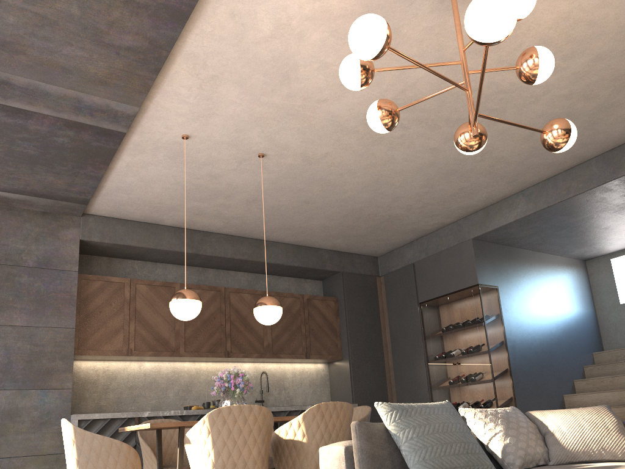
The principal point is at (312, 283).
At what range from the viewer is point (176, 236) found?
628 centimetres

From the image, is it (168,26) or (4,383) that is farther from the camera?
(4,383)

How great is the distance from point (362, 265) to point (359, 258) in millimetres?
111

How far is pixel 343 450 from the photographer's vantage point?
2.70 meters

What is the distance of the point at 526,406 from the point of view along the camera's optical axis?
6234 millimetres

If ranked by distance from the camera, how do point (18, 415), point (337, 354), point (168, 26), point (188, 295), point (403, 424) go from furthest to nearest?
point (337, 354), point (18, 415), point (188, 295), point (168, 26), point (403, 424)

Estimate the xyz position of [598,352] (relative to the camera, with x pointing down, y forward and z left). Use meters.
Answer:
(0.91, 7.19, -3.82)

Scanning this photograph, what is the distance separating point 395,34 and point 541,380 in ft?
15.4

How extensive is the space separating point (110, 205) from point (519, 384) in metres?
4.97

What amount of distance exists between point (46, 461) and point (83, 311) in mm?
1500

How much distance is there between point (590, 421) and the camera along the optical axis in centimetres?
318

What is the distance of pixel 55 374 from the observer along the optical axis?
17.1 ft

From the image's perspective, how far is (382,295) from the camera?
775 cm

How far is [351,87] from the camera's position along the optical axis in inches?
113

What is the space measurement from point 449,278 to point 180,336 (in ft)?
10.9

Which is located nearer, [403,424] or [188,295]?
[403,424]

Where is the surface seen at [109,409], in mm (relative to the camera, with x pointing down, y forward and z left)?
(1363, 5858, 2206)

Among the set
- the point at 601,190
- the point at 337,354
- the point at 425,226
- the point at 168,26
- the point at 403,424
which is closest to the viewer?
the point at 403,424

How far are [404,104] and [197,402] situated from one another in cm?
413

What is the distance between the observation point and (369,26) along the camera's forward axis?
2.28 m

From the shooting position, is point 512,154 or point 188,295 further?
point 512,154

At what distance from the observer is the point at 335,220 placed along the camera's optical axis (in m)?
6.43

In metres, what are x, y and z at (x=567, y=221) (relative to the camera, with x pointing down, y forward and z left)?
(-0.71, 6.11, -2.89)
